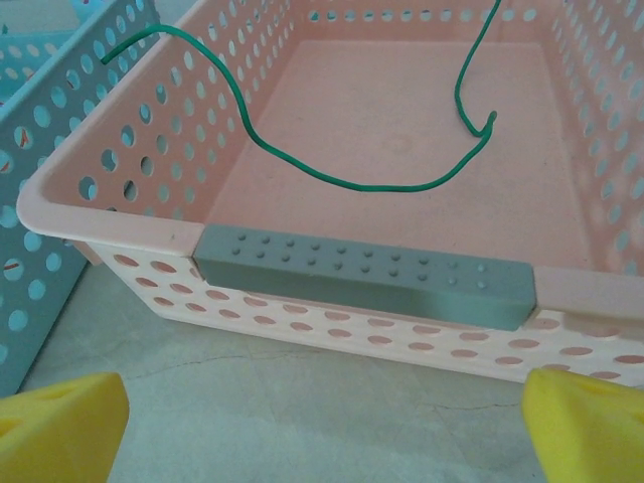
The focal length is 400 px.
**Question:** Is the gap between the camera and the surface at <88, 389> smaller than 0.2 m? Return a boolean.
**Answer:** True

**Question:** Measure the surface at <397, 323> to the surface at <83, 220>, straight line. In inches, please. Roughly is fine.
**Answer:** I get 4 in.

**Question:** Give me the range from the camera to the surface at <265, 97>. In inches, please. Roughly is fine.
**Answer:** It's 11 in away.

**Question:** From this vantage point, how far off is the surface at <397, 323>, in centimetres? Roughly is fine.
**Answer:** I'd say 12 cm.

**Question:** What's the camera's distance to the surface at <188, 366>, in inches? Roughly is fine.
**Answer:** 7 in from the camera.

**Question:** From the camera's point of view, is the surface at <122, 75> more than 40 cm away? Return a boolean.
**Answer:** False

